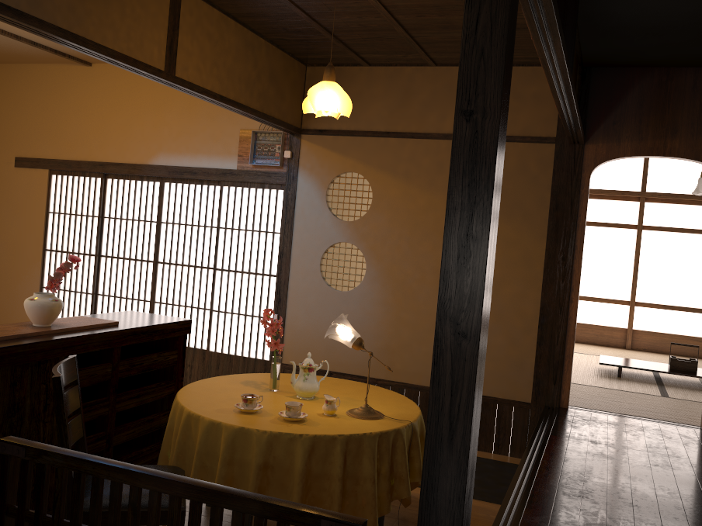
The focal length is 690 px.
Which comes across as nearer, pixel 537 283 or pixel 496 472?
pixel 496 472

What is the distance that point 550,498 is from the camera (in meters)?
3.27

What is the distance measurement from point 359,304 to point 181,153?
7.30ft

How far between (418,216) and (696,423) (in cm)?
261

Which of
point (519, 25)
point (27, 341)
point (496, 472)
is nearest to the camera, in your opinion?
point (27, 341)

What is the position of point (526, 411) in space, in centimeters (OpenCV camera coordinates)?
(135, 115, 530)

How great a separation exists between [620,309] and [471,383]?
12.3m

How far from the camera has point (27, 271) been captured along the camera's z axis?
7059mm

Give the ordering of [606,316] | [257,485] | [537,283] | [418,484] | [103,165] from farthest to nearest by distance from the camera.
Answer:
1. [606,316]
2. [103,165]
3. [537,283]
4. [418,484]
5. [257,485]

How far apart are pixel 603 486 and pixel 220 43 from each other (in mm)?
3619

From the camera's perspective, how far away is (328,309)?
5.89 metres

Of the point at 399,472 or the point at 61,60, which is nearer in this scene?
the point at 399,472

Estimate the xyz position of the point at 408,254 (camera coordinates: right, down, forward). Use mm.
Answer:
(475, -73, 5636)

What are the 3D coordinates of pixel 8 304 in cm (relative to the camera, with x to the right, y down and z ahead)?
(-352, 43, 715)

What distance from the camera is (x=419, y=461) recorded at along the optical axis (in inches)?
137

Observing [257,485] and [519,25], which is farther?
[519,25]

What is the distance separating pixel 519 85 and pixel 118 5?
9.90ft

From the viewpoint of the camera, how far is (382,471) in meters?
3.28

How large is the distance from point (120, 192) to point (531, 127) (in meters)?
5.86

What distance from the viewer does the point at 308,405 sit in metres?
3.64

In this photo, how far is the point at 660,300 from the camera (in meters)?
12.7

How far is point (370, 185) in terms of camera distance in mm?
5750

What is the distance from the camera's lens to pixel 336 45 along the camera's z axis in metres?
5.24
